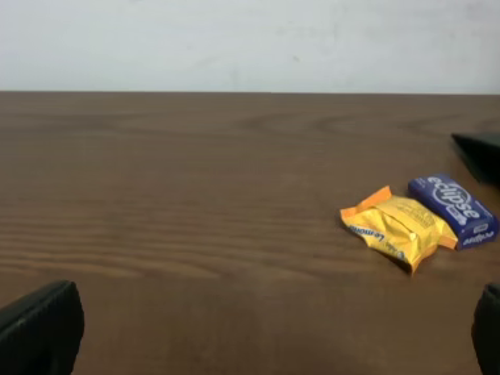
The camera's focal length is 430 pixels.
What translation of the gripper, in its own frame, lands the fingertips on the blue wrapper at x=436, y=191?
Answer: 14.0 cm right, 12.0 cm down and 24.7 cm forward
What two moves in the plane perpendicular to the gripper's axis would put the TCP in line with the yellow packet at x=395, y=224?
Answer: 9.4 cm right and 12.3 cm down
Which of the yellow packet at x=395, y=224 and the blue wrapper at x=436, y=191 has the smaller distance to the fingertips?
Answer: yellow packet
